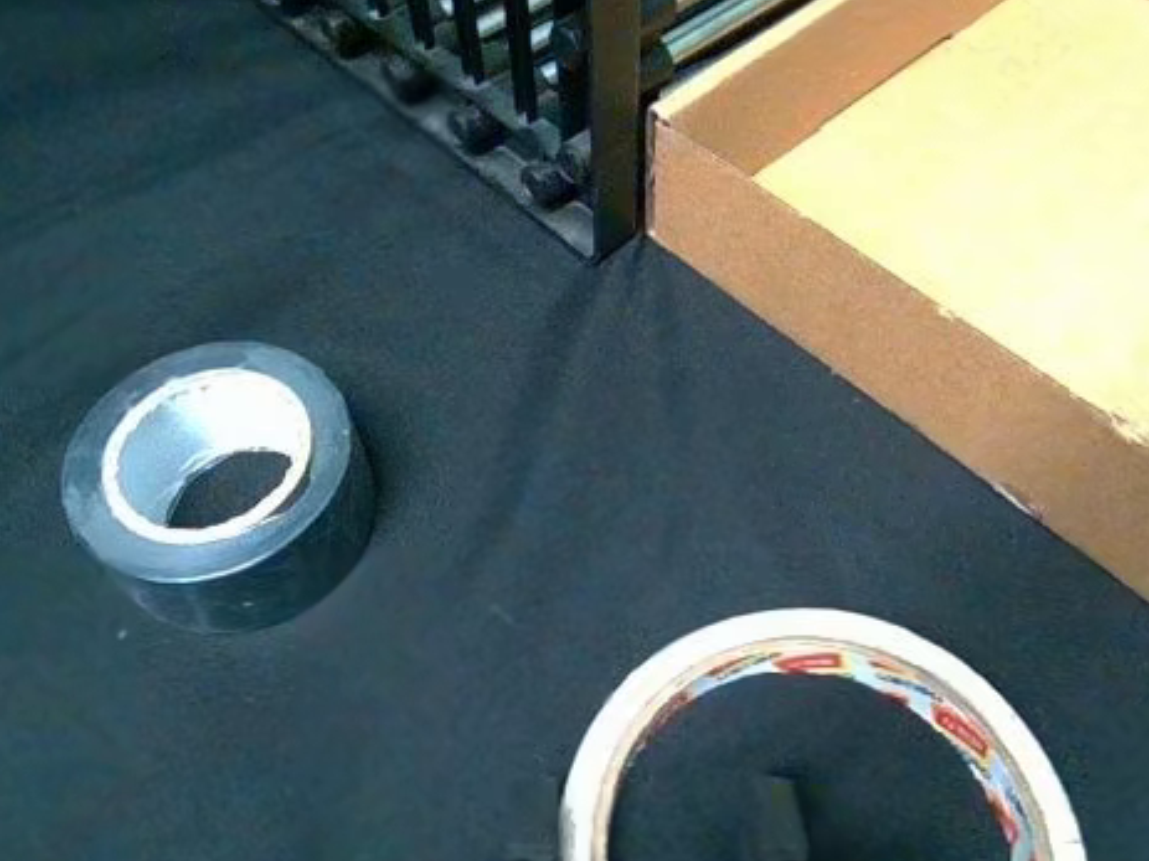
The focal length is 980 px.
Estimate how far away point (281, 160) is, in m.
0.281
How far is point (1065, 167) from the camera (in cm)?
27.3
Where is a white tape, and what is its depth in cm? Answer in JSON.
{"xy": [909, 671], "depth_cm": 18.9}
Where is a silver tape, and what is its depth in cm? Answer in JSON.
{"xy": [244, 579], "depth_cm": 18.7}
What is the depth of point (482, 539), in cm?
21.4
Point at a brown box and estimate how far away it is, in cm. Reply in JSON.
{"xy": [1013, 187], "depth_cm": 26.9}
